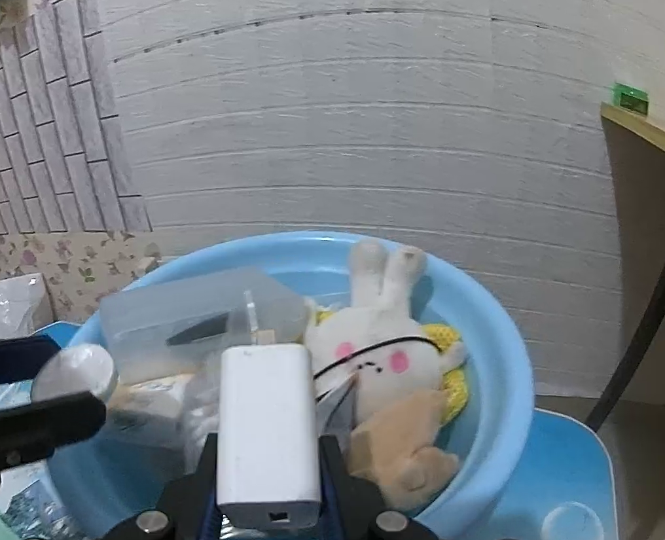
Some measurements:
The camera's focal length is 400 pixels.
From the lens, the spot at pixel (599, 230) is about 63 centimeters away.
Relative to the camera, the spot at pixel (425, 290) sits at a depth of 26 centimeters.
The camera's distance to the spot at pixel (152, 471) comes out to 17 centimeters.
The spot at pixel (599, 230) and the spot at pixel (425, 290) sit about 58 centimeters from each other.
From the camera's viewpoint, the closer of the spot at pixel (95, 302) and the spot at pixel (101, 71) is the spot at pixel (101, 71).
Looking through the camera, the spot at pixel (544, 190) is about 62 centimeters away.
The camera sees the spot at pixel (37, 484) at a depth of 20 centimeters.
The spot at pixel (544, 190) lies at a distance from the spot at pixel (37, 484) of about 78 centimeters.
